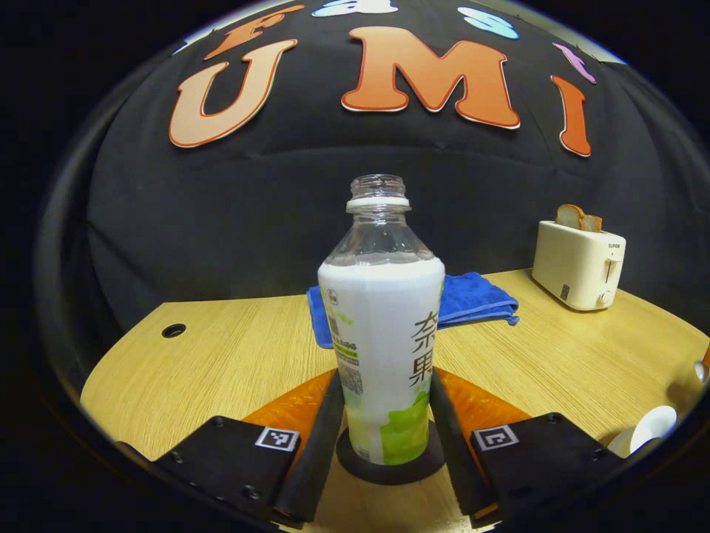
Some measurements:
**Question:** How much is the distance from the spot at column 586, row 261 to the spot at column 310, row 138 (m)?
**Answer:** about 0.536 m

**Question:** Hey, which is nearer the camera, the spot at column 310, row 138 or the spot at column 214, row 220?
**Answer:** the spot at column 310, row 138

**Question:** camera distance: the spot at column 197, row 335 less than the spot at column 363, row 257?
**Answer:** no

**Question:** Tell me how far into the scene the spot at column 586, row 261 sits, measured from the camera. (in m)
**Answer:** about 0.254 m

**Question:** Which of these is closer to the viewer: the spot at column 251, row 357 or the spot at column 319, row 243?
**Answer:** the spot at column 251, row 357

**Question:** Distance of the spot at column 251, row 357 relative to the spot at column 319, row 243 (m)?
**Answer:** about 0.257 m

